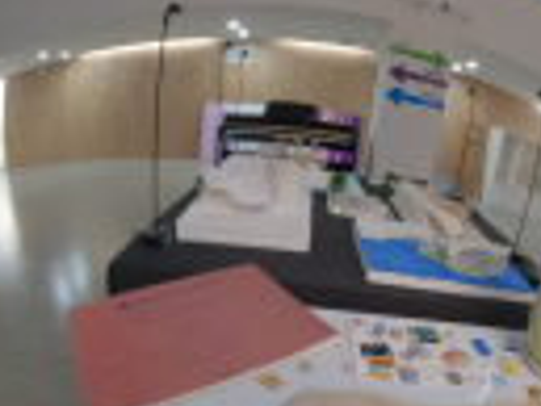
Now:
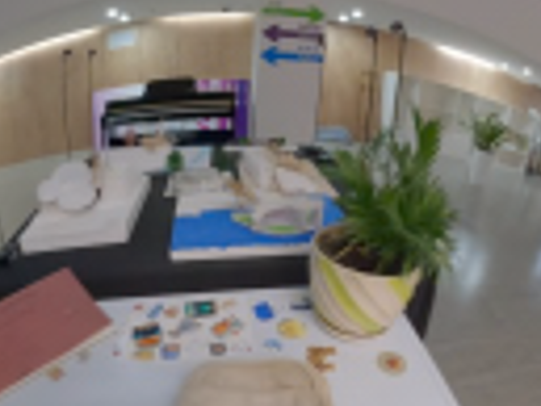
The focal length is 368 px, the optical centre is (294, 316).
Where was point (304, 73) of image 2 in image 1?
[425, 118]
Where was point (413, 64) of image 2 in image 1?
[516, 123]
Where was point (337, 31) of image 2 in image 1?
[453, 80]
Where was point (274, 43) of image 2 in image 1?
[399, 84]
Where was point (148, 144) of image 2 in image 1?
[300, 160]
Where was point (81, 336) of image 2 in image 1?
[303, 343]
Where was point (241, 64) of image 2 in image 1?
[356, 100]
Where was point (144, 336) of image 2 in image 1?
[374, 355]
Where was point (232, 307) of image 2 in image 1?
[453, 338]
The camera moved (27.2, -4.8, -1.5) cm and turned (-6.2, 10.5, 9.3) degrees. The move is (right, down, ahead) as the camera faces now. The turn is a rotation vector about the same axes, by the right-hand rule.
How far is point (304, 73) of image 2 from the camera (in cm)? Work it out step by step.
Same point in image 1: (425, 118)
Lens distortion: too large to triangulate
Depth ≈ 291.9 cm
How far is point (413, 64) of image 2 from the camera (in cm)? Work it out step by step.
Same point in image 1: (516, 123)
Lens distortion: too large to triangulate
Depth ≈ 470.4 cm
